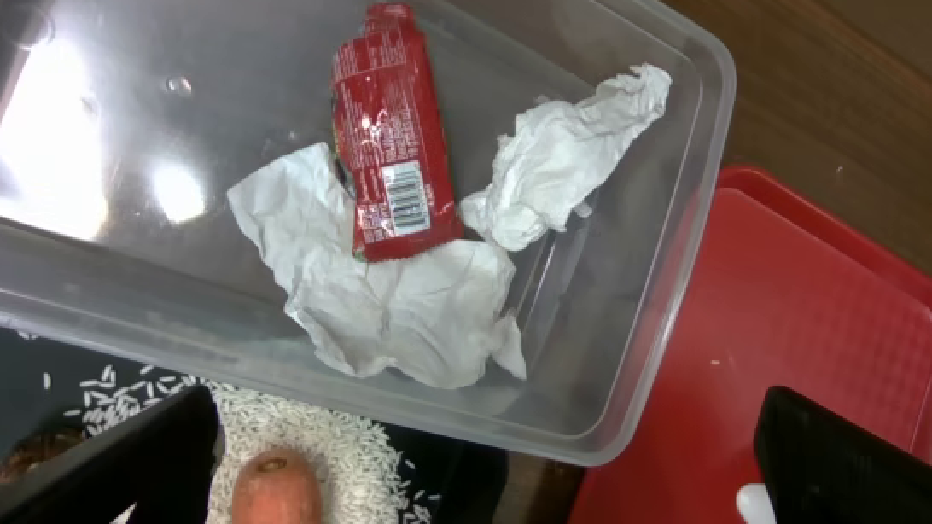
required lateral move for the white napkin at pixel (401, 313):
left
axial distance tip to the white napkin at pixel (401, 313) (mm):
144
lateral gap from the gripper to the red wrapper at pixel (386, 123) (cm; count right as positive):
-5
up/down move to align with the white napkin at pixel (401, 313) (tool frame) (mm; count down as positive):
82
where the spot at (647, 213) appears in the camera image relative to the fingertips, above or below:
above
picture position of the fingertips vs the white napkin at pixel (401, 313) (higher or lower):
lower
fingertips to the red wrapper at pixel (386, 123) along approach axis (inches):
7
